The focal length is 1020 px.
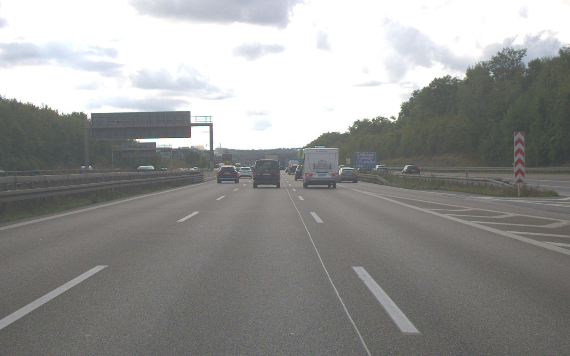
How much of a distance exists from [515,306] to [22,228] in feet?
49.7

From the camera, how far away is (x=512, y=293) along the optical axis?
39.6 ft

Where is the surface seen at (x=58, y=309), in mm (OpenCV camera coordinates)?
(-2340, 1397, 10577)

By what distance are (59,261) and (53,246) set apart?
2.78 metres

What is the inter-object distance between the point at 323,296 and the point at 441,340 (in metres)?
3.02

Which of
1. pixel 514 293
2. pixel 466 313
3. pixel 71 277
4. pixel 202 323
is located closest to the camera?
pixel 202 323

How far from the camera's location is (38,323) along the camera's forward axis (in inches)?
380

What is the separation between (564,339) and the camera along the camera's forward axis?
9.04m

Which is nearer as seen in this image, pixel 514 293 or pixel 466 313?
pixel 466 313

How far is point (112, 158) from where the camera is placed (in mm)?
55015

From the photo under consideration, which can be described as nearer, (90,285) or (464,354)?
(464,354)

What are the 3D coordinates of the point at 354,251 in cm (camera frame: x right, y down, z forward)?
(125, 133, 1772)

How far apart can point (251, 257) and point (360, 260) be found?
1.76 metres

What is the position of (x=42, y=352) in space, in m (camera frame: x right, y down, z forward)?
(-1.95, 1.43, 8.23)

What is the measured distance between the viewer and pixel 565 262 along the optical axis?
15987 millimetres

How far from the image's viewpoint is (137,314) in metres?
10.3

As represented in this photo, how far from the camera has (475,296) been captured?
11741 millimetres

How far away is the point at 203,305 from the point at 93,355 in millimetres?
2877

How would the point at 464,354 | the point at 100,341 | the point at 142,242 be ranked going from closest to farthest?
the point at 464,354 < the point at 100,341 < the point at 142,242

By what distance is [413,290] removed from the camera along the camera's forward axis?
1229 cm

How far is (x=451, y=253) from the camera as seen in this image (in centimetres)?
1750

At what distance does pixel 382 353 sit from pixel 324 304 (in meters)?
2.86

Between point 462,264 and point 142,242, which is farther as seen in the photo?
point 142,242
